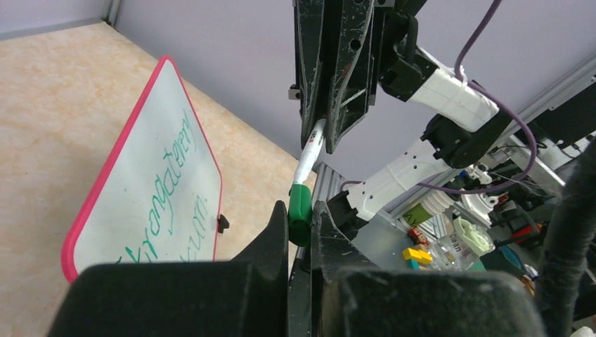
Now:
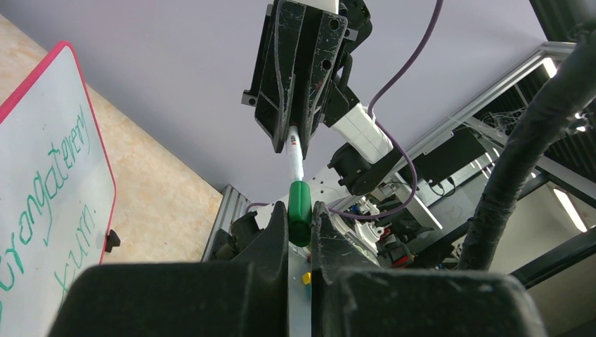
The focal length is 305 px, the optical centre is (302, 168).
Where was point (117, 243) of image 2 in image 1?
[227, 226]
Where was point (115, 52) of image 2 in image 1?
[209, 50]
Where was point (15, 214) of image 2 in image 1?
[145, 212]
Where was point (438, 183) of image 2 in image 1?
[572, 144]
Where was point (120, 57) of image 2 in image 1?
[214, 54]
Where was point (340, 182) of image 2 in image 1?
[436, 156]
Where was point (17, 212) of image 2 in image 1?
[147, 210]
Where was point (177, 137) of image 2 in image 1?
[270, 122]
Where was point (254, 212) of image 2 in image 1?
[346, 191]
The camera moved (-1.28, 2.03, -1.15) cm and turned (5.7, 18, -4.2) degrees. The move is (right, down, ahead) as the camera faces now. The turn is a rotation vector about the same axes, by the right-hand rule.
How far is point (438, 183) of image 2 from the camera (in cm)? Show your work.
In image 1: (572, 144)
Lens distortion: small
Without the rotation = (572, 144) rotated by (-5.7, -18, 4.2) degrees = (435, 189)
Shift in y = 189 - 183 = 6 px, too small to triangulate
Depth ~ 106.3 cm
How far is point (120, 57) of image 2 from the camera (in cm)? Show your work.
In image 1: (214, 54)
Lens distortion: small
Without the rotation = (214, 54) rotated by (-5.7, -18, 4.2) degrees = (111, 63)
Shift in x = 111 - 120 = -9 px, too small to triangulate
Depth ~ 77.5 cm
